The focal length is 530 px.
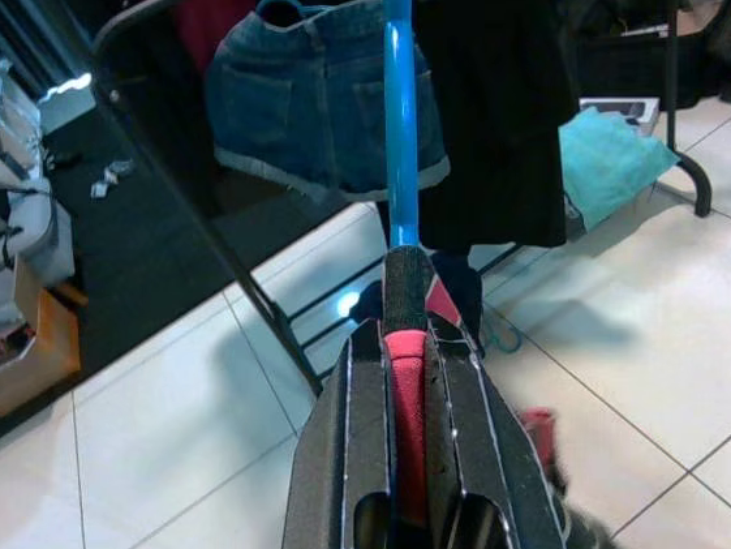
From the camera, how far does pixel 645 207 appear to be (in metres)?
1.311

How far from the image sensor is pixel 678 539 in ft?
2.790

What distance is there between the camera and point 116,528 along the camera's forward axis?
110.3 cm

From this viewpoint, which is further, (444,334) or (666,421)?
(666,421)

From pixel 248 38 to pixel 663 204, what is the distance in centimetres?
106.6

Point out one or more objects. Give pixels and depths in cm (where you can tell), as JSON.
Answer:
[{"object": "black clothes rack", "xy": [188, 202], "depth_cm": 76.6}, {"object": "blue bar", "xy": [396, 108]}]

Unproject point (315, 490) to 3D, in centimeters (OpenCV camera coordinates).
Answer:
(-0.6, 2.6, 6.5)

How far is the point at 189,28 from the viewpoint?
808mm

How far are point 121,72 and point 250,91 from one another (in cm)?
18.7

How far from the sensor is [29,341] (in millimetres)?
1339

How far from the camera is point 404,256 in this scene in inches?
4.59

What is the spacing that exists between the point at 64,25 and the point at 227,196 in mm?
369

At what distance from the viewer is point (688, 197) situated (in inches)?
50.39

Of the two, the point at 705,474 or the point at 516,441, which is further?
the point at 705,474

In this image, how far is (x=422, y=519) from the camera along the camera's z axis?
0.077 meters

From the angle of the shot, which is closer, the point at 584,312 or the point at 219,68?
the point at 219,68

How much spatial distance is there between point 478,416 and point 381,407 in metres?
0.014

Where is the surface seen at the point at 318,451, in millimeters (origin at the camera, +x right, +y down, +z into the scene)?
(-6, 23, 71)
